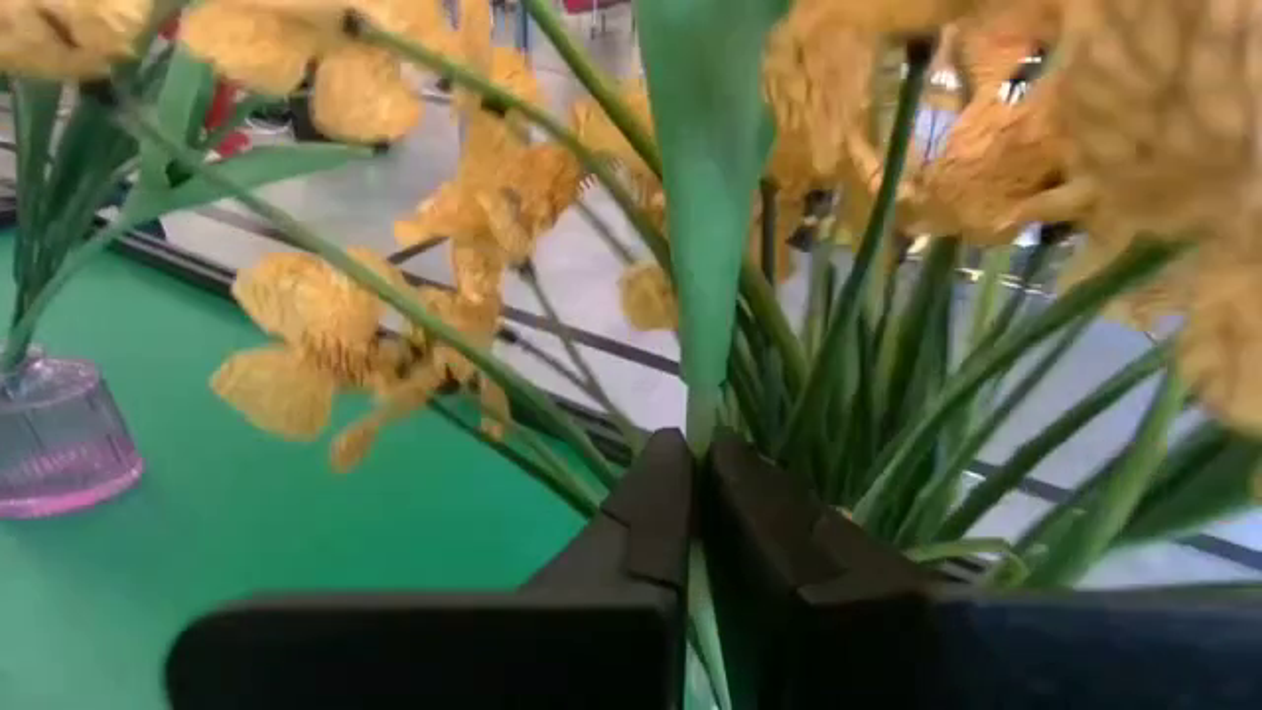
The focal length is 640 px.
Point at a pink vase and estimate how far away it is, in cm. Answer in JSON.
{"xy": [58, 438], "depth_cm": 30.6}
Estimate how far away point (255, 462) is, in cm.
36.7
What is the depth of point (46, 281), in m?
0.274
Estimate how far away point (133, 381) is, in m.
0.416
